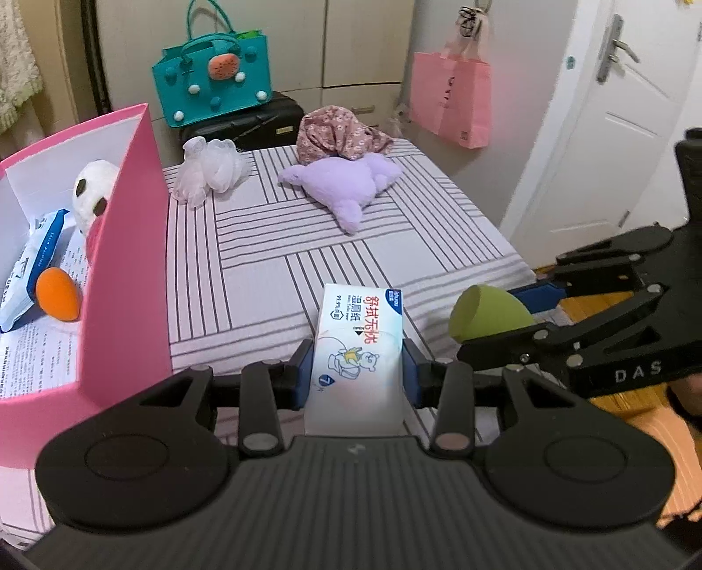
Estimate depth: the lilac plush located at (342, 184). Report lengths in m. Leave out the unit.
0.292

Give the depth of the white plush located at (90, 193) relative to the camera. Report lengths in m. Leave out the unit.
0.208

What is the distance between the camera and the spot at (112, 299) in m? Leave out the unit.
0.118

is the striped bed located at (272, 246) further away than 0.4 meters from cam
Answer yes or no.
No

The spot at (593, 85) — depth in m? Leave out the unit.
0.585

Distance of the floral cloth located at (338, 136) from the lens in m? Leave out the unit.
0.303

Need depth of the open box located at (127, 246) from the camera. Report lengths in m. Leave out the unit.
0.153

